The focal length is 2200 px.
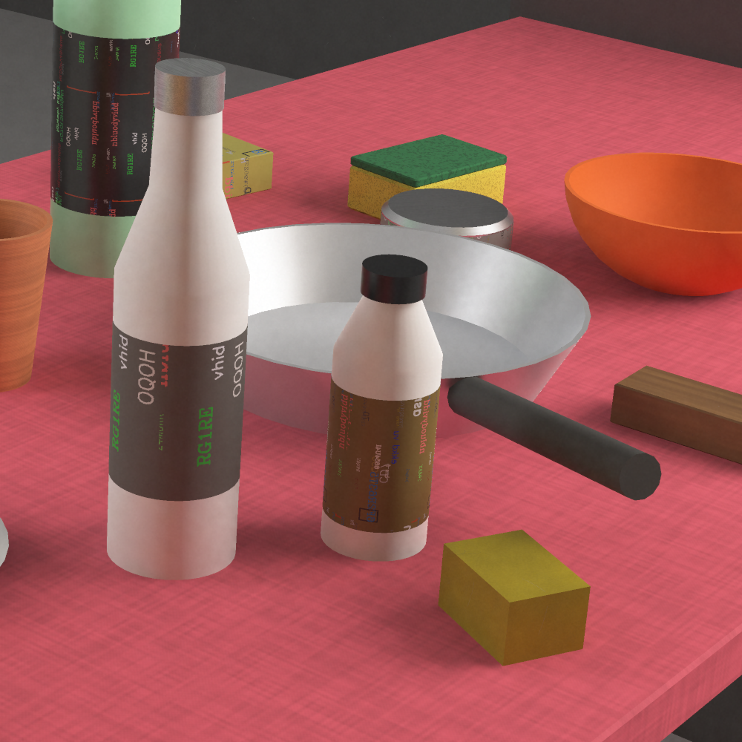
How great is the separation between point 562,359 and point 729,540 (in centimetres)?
15.9

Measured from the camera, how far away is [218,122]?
0.942 meters

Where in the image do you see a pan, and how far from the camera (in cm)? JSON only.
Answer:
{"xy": [469, 321], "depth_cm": 131.2}

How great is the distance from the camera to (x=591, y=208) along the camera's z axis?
1361mm

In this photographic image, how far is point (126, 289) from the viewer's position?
3.140 ft

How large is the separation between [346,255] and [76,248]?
166 mm

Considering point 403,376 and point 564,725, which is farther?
point 403,376

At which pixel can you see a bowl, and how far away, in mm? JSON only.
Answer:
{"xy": [662, 202], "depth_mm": 1474}

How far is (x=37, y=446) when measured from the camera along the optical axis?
1121 millimetres

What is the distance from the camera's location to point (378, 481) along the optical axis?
101.5cm

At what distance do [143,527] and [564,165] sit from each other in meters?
0.718

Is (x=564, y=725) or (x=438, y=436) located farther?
(x=438, y=436)

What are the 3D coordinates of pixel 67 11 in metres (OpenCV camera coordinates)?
(-0.178, -0.211, 1.295)

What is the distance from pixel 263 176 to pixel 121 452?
56.1 centimetres

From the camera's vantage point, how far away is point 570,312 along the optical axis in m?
1.247

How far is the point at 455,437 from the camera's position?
3.830 ft

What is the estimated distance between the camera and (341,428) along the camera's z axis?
1.014 meters

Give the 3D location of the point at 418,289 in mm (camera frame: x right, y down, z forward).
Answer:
(22, -37, 995)

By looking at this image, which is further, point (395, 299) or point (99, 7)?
point (99, 7)
